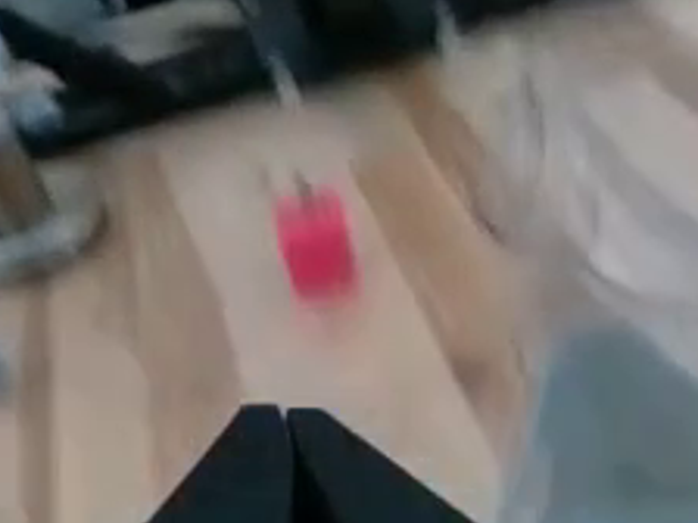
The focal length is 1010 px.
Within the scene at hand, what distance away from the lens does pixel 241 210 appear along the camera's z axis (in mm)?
570

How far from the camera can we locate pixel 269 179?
0.590 meters

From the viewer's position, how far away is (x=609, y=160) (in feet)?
1.794

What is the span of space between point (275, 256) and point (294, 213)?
0.048 metres

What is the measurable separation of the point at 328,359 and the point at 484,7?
0.316m

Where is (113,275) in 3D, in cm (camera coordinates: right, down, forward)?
(-13.0, 0.8, 54.3)

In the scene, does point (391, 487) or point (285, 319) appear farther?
point (285, 319)

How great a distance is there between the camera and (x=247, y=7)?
2.350 ft

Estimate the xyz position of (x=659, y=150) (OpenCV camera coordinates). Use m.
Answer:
(0.155, -0.056, 0.546)

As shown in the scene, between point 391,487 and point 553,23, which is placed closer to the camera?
point 391,487

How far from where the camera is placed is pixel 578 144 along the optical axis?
56.4 centimetres

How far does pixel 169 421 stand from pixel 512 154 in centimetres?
24.2

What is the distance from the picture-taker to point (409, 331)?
0.470 meters

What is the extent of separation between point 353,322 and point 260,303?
2.02 inches

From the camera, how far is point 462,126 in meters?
0.598

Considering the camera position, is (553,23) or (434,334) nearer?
(434,334)

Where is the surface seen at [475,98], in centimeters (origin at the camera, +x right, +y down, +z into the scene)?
(7.2, -9.7, 62.0)

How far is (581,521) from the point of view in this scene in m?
0.373

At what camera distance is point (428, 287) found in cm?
49.3

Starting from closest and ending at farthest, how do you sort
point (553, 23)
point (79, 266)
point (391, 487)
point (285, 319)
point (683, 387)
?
1. point (391, 487)
2. point (683, 387)
3. point (285, 319)
4. point (79, 266)
5. point (553, 23)

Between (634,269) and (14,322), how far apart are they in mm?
312

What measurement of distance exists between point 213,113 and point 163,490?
31.2cm

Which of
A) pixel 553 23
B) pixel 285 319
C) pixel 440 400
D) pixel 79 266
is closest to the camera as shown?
pixel 440 400
